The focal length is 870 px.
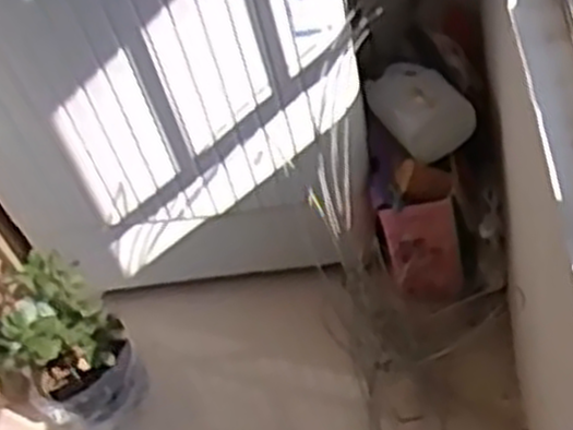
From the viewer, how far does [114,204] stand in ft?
5.715

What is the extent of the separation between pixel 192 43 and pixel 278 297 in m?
0.649

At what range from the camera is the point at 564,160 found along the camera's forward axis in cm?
115.8

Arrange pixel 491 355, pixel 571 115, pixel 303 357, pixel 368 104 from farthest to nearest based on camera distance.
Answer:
pixel 303 357 > pixel 368 104 > pixel 491 355 > pixel 571 115

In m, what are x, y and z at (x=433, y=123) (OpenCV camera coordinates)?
(0.284, -0.174, 1.665)

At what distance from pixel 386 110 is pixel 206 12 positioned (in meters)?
0.421

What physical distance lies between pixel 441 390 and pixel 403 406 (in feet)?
0.335

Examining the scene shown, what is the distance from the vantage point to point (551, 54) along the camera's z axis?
1.256 metres

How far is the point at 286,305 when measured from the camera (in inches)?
77.05

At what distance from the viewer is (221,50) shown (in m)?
1.509

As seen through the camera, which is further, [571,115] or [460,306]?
[460,306]

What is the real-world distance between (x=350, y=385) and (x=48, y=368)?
64.1 centimetres

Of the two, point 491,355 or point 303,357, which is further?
point 303,357

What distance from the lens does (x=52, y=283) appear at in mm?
1575

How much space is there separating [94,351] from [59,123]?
0.391 m

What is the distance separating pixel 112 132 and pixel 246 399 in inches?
28.38

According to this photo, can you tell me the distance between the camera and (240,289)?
1.937 meters

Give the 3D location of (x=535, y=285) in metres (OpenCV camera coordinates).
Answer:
(0.461, 0.129, 1.563)

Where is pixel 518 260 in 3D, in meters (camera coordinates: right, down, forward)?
(0.438, 0.083, 1.599)

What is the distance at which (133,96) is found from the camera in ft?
5.220

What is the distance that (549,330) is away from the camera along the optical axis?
153.3 cm

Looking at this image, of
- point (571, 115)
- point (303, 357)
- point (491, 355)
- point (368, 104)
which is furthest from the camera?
point (303, 357)
